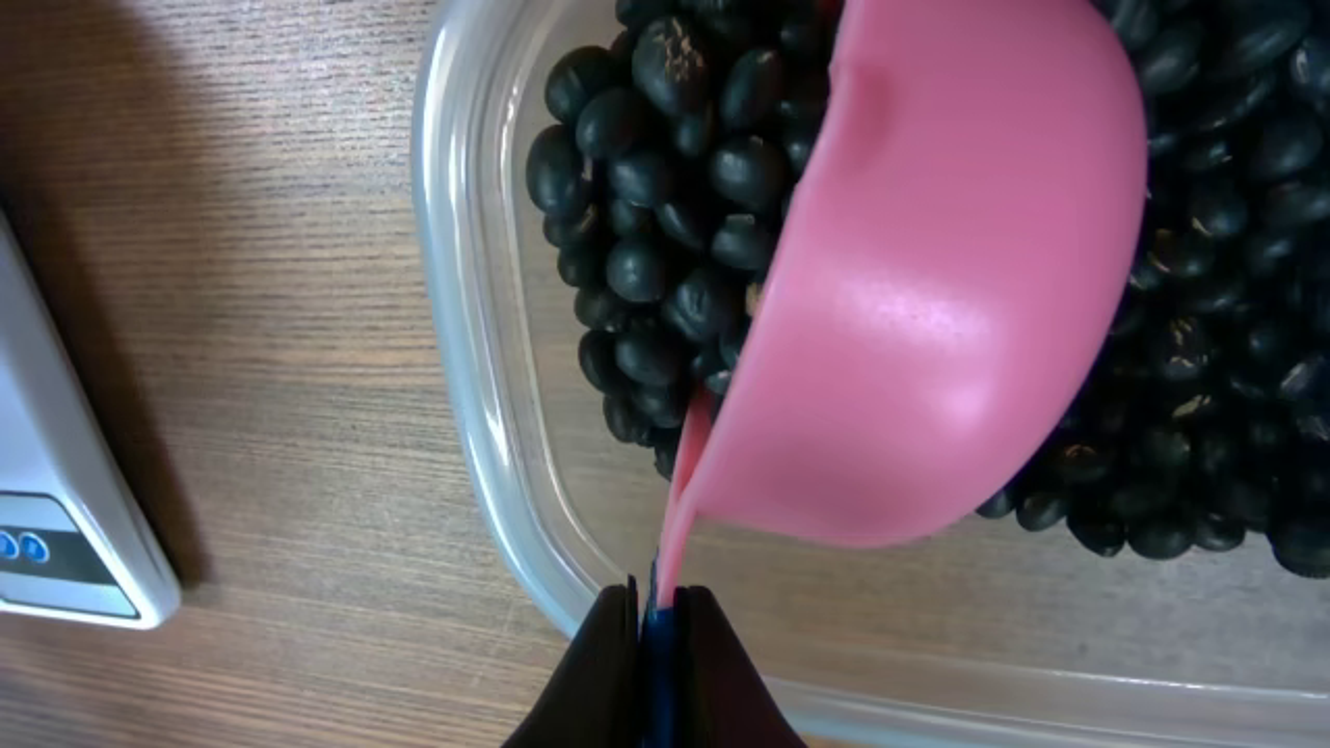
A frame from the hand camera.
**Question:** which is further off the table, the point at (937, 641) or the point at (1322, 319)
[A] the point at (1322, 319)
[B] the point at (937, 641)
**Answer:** A

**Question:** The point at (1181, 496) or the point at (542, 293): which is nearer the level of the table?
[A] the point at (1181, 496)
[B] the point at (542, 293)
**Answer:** B

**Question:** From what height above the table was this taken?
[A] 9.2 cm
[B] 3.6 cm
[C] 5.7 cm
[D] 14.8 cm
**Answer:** D

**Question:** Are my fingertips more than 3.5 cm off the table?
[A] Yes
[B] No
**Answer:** A

